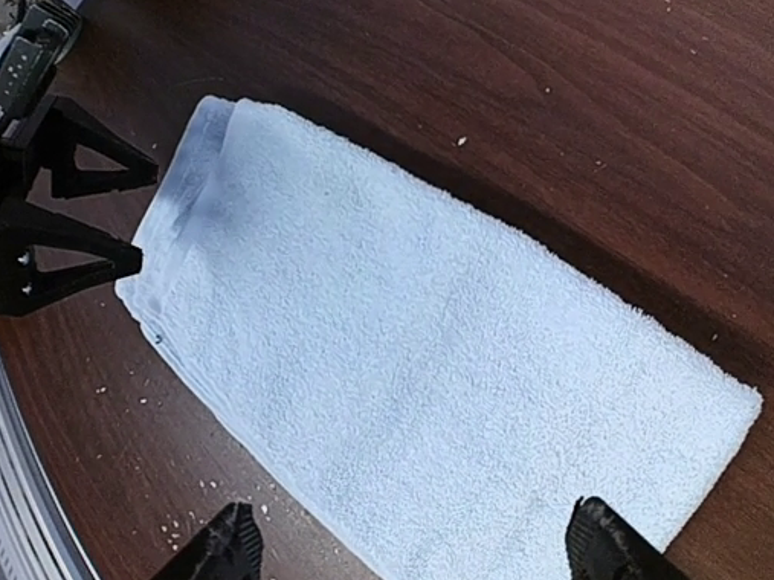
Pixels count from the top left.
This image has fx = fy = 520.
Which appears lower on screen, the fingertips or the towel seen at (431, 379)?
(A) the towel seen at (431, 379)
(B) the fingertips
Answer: B
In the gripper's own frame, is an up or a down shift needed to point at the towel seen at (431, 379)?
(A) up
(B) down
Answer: B
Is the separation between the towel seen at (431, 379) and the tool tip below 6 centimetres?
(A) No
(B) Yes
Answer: A
